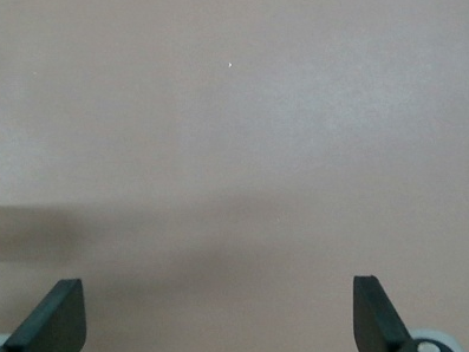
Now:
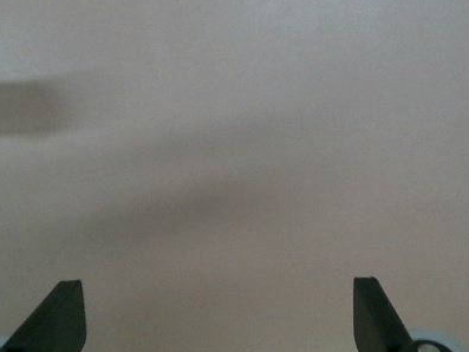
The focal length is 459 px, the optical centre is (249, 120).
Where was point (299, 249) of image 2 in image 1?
out of view
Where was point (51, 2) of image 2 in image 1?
[85, 128]
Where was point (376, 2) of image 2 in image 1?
[420, 147]
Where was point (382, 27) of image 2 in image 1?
[426, 173]
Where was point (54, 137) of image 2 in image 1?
[70, 269]
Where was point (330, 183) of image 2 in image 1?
hidden
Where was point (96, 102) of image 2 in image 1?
[119, 234]
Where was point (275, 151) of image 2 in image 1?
[309, 300]
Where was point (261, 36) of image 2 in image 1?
[299, 175]
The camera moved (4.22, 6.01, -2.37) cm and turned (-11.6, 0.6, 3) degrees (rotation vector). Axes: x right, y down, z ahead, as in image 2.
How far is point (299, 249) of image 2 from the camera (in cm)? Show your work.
In image 1: out of view, so can't triangulate
Estimated depth ≈ 65.3 cm
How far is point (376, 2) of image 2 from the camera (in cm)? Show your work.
In image 1: (420, 147)
Lens distortion: small
Without the rotation = (420, 147) rotated by (11.6, -0.6, -3) degrees = (415, 45)
Shift in y = 45 − 2 = 43 px
Pixels from centre = 45 − 120 = -75 px
Depth = (focal length × move down − pixels from centre × move ahead) ÷ shift = (459 × 6.01 − (-75) × (-2.37)) ÷ 43 = (2758.59 − 177.75) ÷ 43 = 2580.84 ÷ 43 = 60.0 cm
